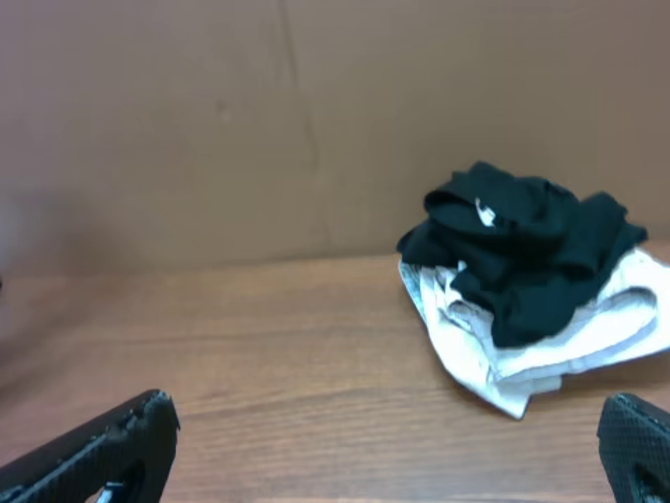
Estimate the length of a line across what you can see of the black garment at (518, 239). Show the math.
True size ≈ 19.4 cm
Endpoints: (452, 179), (587, 301)
Size in the image = sqrt((587 - 452)^2 + (301 - 179)^2) = 182 px
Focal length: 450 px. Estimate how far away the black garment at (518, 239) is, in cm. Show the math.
Depth = focal length * true size / size in the image = 450 * 19.4 / 182 = 48.0 cm
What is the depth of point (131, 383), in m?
0.523
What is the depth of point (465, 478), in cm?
39.5
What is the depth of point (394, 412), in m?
0.460
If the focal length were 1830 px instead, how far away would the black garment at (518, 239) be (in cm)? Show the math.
Depth = focal length * true size / size in the image = 1830 * 19.4 / 182 = 195.1 cm
